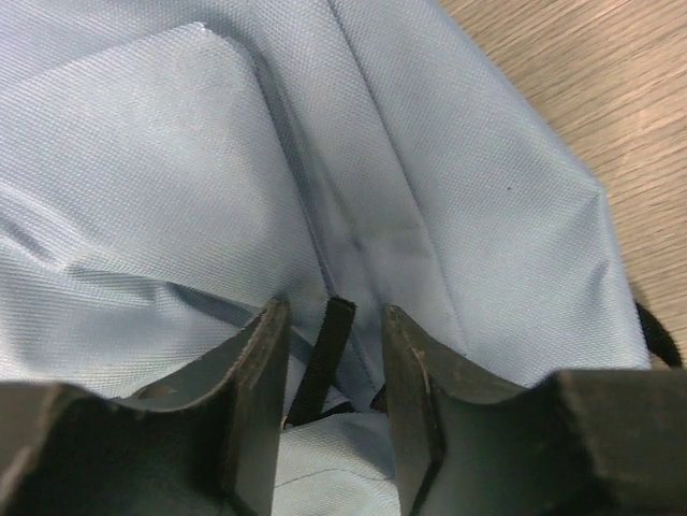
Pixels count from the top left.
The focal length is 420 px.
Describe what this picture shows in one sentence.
Two dark gripper fingers are positioned over a light blue-grey fabric item with a black strap, which lies on a wood-grain surface.

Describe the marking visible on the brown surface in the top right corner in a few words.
Wood grain streaks

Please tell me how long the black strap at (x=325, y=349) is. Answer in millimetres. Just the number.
42

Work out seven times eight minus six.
Fifty

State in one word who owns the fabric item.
Unknown

